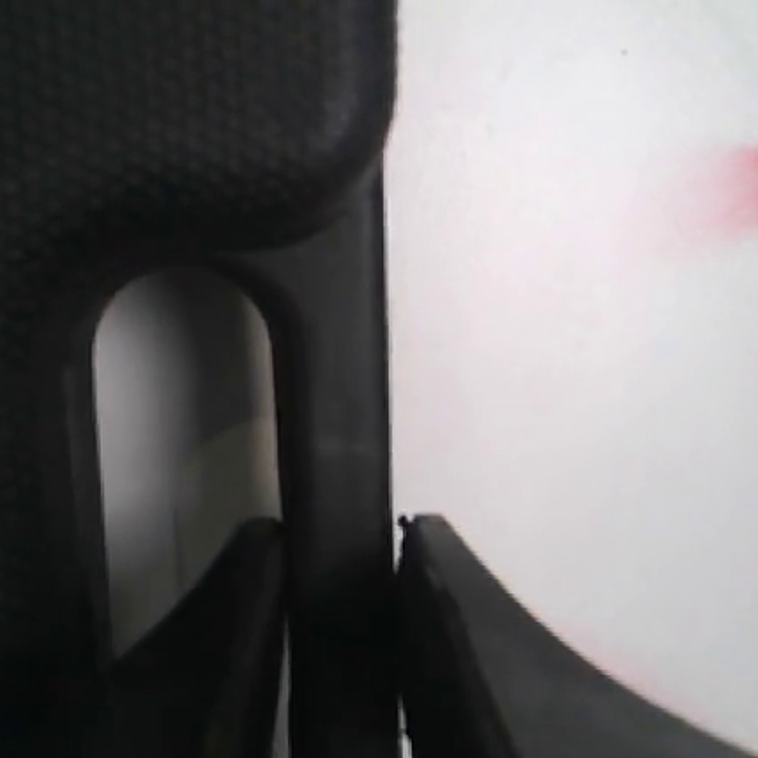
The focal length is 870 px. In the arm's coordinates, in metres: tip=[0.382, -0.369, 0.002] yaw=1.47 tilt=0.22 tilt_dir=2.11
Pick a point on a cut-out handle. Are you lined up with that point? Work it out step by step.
Cut-out handle: at (333, 391)
Where the gripper would land: (350, 616)
Offset right in the picture ≈ -0.005 m
Offset up in the picture ≈ 0.035 m
Picture right, in the arm's axes = (cos(yaw), sin(yaw)) = (cos(1.47), sin(1.47)) = (0.101, 0.995)
Picture up, in the arm's axes = (-sin(yaw), cos(yaw)) = (-0.995, 0.101)
Move = offset right × picture right + offset up × picture up = -0.005 × (0.101, 0.995) + 0.035 × (-0.995, 0.101) = (-0.035, -0.001) m
Goal = tip + move = (0.382, -0.369) + (-0.035, -0.001) = (0.347, -0.370) m
Distance to move = √((-0.035)² + (-0.001)²) = 0.035 m
Lined up (within 0.02 m)? 0.035 ≥ 0.02, so no
